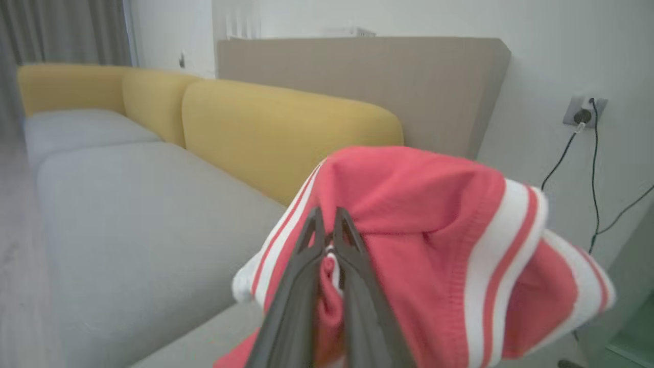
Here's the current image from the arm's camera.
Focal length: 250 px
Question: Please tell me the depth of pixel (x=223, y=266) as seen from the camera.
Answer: around 53.5 centimeters

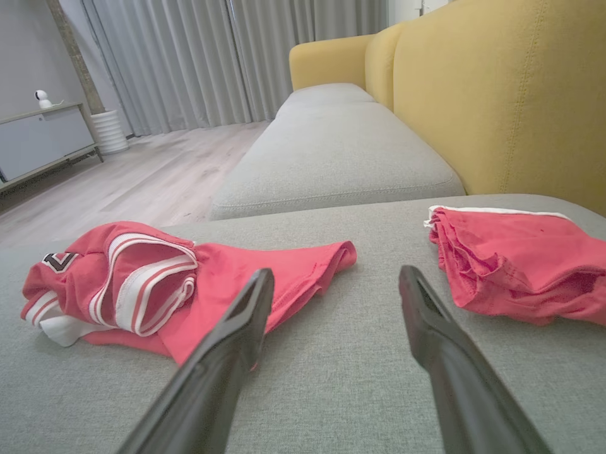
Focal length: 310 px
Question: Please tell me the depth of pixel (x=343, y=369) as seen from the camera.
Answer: around 21.4 centimeters

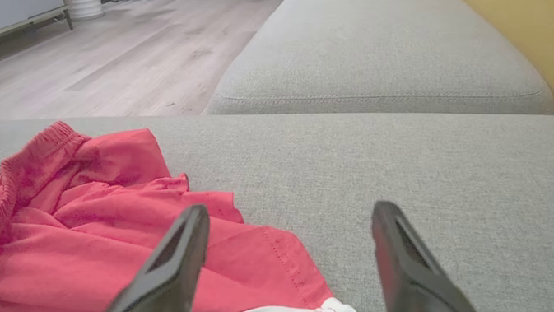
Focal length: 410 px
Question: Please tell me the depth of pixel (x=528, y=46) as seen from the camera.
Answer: around 75.2 centimeters

